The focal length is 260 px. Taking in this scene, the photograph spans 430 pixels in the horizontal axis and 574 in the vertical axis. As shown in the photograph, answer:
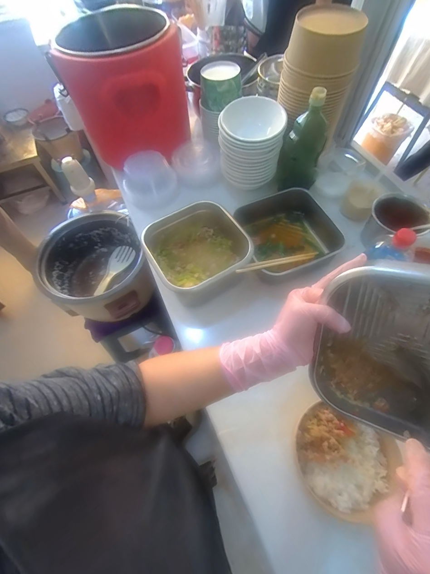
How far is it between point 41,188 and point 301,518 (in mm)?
2148

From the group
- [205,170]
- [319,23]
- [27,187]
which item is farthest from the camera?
[27,187]

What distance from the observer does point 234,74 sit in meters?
0.627

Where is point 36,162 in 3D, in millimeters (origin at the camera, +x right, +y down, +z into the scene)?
(-1102, -769, 1584)

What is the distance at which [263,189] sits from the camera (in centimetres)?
67.7

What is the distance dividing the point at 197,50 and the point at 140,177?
2.436ft

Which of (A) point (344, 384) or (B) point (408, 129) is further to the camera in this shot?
(B) point (408, 129)

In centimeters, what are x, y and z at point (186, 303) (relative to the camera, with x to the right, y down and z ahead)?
(-5.9, 3.4, 53.6)

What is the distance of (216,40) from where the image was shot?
848mm

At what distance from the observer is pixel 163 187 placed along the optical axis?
65.6cm

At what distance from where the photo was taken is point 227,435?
1.388 feet

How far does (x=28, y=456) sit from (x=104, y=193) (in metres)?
1.055

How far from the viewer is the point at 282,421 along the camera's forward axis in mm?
427

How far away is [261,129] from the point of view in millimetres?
568

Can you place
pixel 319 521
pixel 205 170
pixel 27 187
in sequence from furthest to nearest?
pixel 27 187 → pixel 205 170 → pixel 319 521

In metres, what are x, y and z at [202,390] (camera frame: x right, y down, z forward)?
(-0.016, 0.131, 0.327)

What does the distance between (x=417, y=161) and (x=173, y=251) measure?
70.07 inches

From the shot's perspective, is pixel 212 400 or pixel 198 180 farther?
pixel 198 180

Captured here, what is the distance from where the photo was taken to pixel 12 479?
156 mm

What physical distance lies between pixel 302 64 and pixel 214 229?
0.362 metres

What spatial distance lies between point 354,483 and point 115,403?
346mm

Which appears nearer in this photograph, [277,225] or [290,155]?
[290,155]

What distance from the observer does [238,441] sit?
420 millimetres
